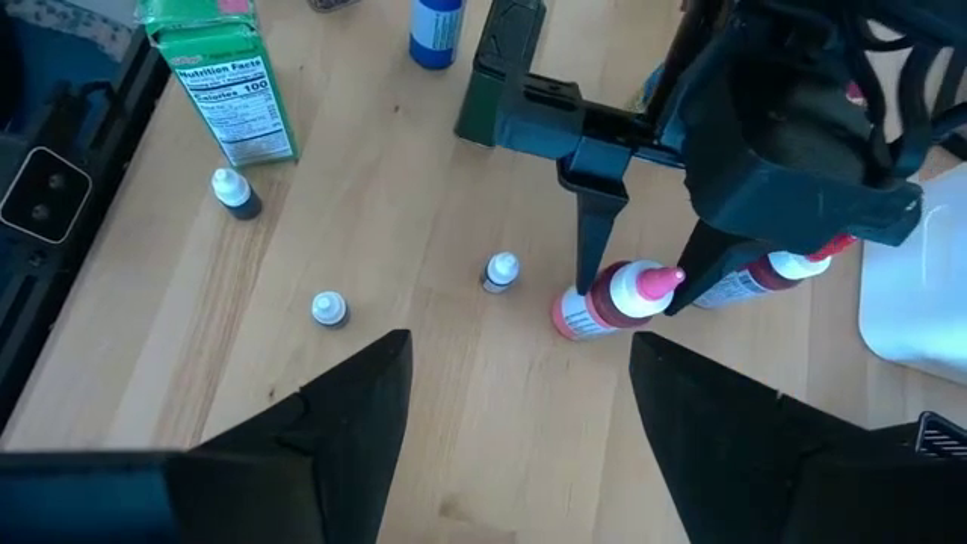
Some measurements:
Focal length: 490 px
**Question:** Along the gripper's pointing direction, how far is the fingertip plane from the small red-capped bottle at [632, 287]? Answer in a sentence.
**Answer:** The approach depth from the fingertips to the small red-capped bottle at [632, 287] is about 4.7 inches.

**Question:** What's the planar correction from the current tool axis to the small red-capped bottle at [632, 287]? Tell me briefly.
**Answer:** You'd move 2.4 inches right and 1.3 inches down.

